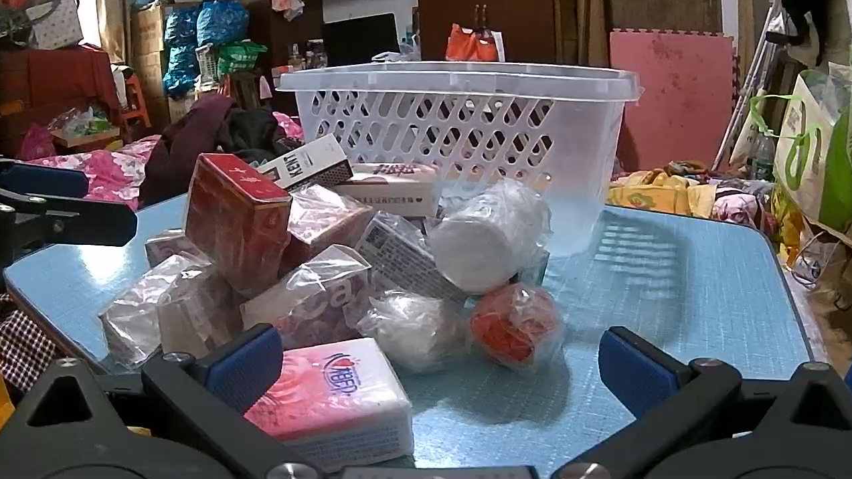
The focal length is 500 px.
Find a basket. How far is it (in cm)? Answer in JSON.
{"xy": [462, 126], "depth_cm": 33.7}
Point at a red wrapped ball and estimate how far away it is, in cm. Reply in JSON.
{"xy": [516, 323], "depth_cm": 22.0}
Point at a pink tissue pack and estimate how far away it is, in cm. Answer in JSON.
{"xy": [342, 400], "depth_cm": 16.6}
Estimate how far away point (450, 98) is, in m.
0.33
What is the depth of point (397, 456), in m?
0.17
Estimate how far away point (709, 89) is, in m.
2.46
